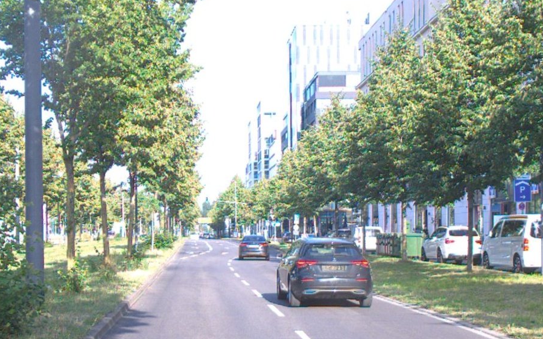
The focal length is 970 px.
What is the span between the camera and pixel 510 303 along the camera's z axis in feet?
66.5

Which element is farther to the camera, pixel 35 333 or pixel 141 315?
pixel 141 315

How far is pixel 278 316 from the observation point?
61.0 ft

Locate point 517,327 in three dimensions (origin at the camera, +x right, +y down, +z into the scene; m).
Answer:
(3.93, 2.41, 15.63)

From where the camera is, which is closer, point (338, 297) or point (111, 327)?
point (111, 327)

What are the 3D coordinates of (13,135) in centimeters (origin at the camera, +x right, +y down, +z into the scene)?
(-1636, -207, 6136)

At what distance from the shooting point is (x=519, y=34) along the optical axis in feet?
73.3

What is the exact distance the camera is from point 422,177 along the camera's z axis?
112ft

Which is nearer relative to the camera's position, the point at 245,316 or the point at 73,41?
the point at 245,316

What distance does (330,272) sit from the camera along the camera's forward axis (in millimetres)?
19841

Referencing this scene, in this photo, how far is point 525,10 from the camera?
74.7 ft

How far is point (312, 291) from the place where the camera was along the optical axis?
1976 centimetres

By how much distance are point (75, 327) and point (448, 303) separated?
31.2 ft

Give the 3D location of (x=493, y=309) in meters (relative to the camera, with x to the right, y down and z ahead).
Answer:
(4.26, 2.57, 18.84)

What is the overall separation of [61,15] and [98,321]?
9151mm

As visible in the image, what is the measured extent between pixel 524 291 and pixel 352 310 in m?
5.41

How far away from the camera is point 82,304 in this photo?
18.8 meters

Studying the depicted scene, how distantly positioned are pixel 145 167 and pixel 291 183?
3472cm

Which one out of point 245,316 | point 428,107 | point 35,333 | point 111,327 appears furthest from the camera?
point 428,107

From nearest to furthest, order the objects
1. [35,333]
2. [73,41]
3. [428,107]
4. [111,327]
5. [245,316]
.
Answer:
[35,333], [111,327], [245,316], [73,41], [428,107]

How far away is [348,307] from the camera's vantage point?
2094cm

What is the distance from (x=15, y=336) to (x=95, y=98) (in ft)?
44.6

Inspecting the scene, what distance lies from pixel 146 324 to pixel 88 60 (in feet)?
29.2
